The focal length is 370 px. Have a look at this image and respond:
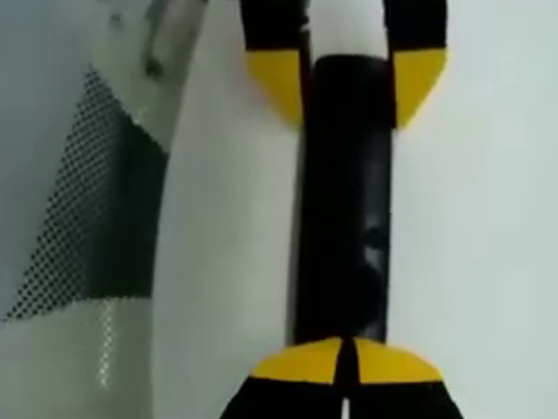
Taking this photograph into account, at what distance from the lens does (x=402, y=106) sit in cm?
14.3

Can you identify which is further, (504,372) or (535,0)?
(535,0)

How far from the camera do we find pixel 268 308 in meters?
0.164

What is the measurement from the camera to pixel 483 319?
0.146 metres

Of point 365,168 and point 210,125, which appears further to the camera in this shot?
point 210,125

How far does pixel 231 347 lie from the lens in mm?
164

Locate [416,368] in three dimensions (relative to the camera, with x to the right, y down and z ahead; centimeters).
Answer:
(3.3, 4.2, 8.4)

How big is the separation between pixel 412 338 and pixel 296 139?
0.106 metres

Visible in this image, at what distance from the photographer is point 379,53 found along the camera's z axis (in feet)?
0.569

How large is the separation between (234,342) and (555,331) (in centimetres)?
15.2

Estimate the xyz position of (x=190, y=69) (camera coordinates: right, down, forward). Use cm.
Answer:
(-5.0, -7.4, 19.0)

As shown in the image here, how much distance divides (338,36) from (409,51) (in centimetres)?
7.1

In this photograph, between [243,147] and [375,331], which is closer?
[375,331]

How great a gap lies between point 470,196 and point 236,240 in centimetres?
11.0

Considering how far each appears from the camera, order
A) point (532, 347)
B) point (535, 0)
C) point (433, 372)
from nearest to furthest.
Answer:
1. point (433, 372)
2. point (532, 347)
3. point (535, 0)

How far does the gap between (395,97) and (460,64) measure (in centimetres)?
5.9

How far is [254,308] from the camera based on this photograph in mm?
165

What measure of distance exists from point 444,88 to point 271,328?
0.141 meters

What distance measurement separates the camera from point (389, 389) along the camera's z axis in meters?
0.077

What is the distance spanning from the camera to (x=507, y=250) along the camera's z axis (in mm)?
148

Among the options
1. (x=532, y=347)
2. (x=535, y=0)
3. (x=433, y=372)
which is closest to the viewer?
(x=433, y=372)

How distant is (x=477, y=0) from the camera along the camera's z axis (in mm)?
169

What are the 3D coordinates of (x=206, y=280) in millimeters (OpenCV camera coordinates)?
(-34, 34, 170)
